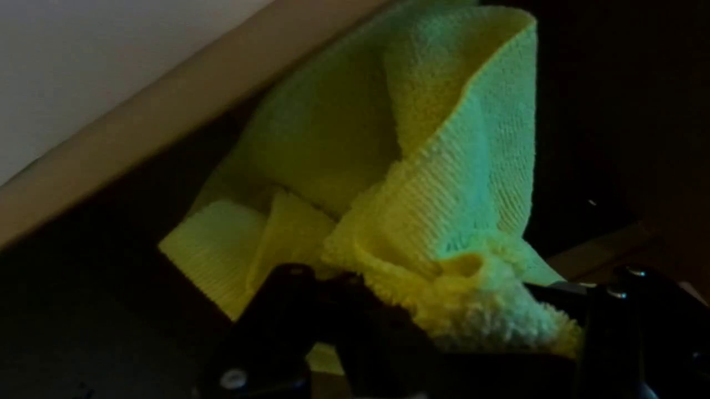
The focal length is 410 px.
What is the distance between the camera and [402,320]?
9.8 cm

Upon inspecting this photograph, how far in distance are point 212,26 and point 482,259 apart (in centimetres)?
31.2

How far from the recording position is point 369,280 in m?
0.124

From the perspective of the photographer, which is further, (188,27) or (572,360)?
(188,27)

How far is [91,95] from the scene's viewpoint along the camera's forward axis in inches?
14.05

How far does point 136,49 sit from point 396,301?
0.335 meters

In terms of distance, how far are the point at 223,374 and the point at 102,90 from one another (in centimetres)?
35.7

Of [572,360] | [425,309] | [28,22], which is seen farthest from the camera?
[28,22]

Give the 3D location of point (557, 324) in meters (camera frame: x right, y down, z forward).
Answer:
(0.049, 0.030, 0.099)

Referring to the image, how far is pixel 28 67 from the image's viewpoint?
34.1 cm

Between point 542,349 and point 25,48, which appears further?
point 25,48

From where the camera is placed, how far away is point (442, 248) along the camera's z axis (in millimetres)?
127

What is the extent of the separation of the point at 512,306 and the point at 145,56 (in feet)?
1.174

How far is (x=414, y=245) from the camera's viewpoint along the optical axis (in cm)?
12.7

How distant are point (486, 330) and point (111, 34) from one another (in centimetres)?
37.0

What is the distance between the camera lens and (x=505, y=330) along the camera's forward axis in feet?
0.325

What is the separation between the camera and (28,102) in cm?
35.5

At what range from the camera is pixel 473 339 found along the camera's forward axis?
0.332 feet

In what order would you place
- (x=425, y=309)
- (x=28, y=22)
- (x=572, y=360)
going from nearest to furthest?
1. (x=572, y=360)
2. (x=425, y=309)
3. (x=28, y=22)

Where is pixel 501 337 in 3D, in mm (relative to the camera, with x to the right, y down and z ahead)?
(36, 33, 100)

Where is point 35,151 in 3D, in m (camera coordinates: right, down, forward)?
(-0.297, -0.047, 0.378)

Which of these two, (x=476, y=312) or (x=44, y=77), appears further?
(x=44, y=77)

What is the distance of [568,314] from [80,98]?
15.99 inches
